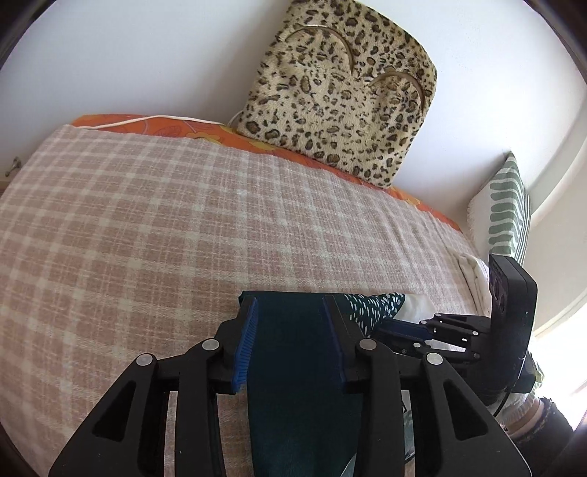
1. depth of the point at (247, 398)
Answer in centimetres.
13.7cm
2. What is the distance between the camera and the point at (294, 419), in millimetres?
129mm
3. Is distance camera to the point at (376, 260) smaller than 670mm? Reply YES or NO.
YES
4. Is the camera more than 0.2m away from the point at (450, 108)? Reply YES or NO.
YES
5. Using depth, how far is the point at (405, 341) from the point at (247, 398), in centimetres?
13.9cm
